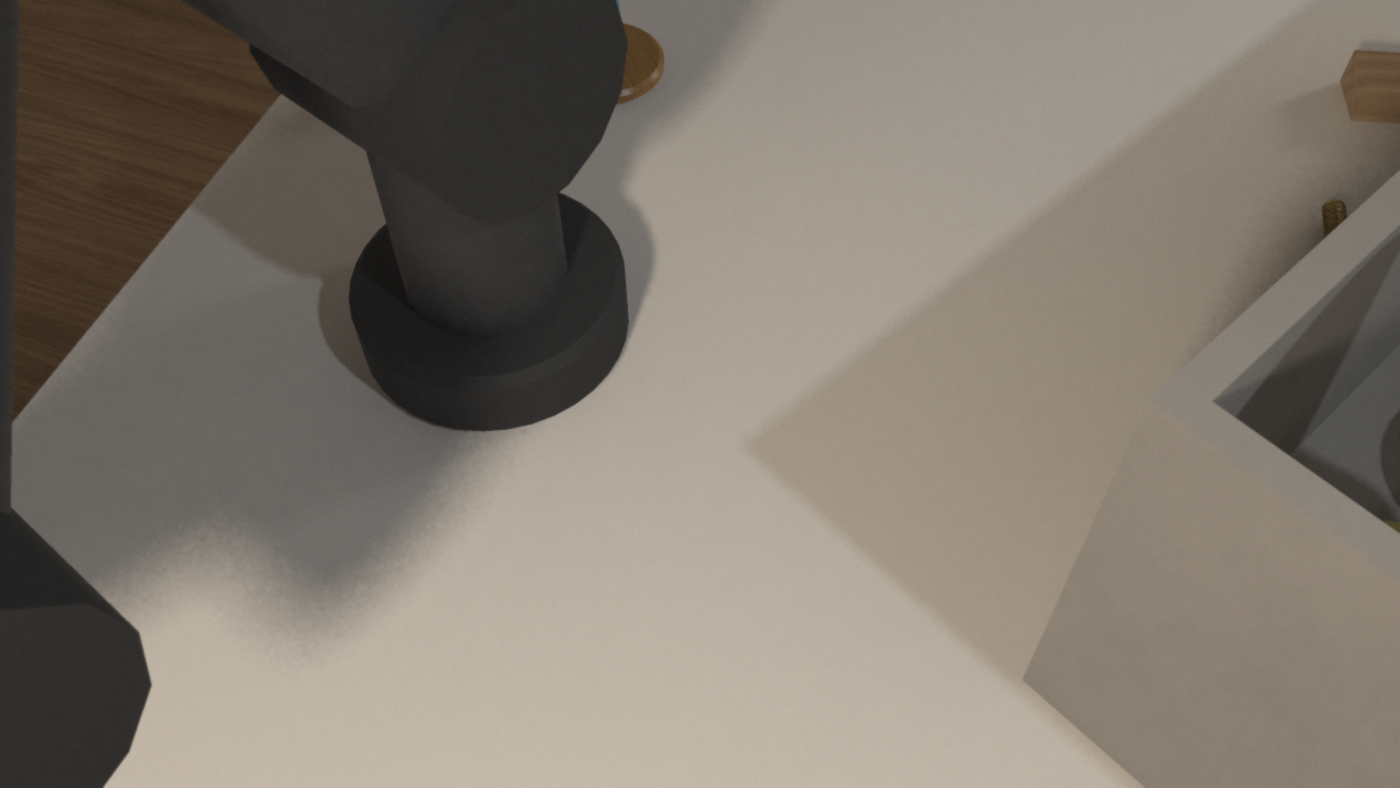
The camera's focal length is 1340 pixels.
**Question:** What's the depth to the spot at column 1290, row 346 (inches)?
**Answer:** 14.5 in

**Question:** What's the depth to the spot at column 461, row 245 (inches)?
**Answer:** 19.0 in

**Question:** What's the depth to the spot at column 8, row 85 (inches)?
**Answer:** 10.6 in

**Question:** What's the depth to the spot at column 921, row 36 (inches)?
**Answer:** 26.8 in

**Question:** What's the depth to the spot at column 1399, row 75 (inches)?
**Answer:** 24.9 in

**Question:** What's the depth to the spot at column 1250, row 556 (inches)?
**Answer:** 13.5 in

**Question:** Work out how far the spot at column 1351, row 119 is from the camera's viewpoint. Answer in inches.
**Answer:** 25.2 in

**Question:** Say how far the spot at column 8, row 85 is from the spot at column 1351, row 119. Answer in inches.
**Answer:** 23.2 in

